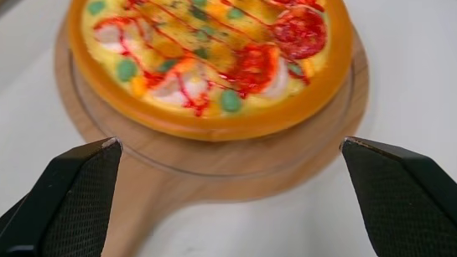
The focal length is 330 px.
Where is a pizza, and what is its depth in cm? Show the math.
Location: (205, 27)
Endpoints: (84, 6), (331, 45)
Size in the image = sqrt((331 - 84)**2 + (45 - 6)**2) = 250 px
True size ~ 14.1 cm
Depth = focal length * true size / size in the image = 330 * 14.1 / 250 = 18.6 cm
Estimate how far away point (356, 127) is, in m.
0.197
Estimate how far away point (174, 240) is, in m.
0.163
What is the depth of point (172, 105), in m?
0.160
